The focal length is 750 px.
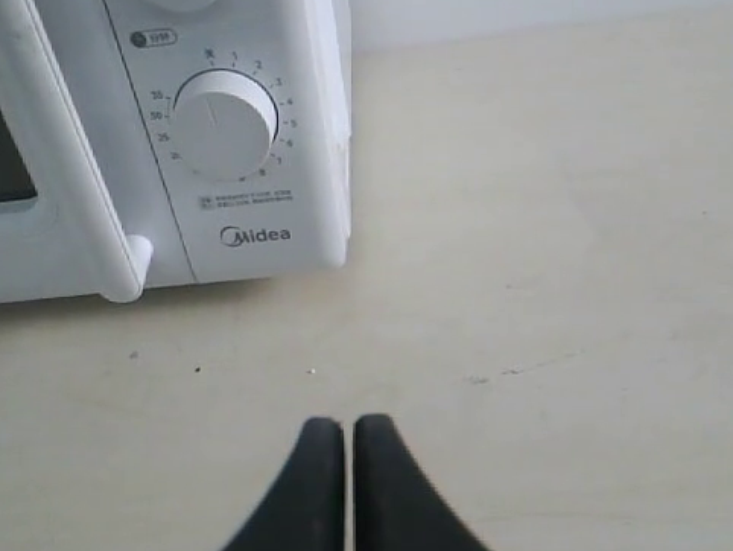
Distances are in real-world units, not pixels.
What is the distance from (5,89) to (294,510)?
26.9cm

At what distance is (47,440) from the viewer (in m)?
0.348

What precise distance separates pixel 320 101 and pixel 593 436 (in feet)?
0.612

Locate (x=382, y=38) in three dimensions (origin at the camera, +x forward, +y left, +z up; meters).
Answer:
(0.655, -0.014, 0.207)

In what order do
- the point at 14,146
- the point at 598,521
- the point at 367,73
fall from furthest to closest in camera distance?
the point at 367,73, the point at 14,146, the point at 598,521

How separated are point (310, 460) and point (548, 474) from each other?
0.227 m

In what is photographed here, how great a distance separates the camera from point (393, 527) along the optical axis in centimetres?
8.4

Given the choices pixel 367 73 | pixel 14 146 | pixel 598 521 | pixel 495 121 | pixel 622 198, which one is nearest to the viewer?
pixel 598 521

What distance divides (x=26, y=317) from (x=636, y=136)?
0.395 m

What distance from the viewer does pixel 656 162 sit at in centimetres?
47.4

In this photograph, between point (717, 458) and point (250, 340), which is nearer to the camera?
point (717, 458)

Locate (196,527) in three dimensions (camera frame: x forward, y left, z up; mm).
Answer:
(303, 68, -101)

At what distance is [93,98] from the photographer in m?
0.328

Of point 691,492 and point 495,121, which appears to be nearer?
point 691,492

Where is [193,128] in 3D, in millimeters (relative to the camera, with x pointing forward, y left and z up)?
(321, 74, 63)

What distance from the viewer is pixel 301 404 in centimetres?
34.8

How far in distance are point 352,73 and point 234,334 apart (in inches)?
12.54

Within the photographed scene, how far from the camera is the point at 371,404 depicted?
344mm

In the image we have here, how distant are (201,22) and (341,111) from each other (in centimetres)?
12.0

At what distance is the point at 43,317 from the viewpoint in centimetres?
41.9

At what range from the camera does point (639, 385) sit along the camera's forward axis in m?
0.336

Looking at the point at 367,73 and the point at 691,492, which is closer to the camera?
the point at 691,492

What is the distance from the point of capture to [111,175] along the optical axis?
354mm
